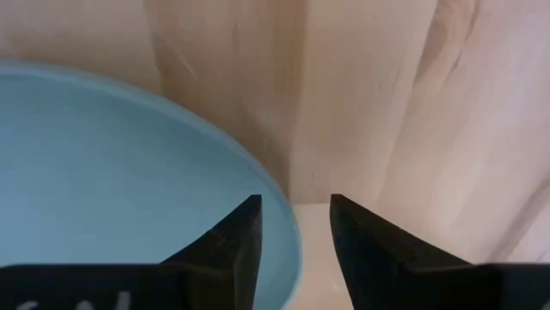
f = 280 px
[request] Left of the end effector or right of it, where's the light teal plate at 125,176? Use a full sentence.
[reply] To grasp the light teal plate at 125,176, the jaws have to slide left.
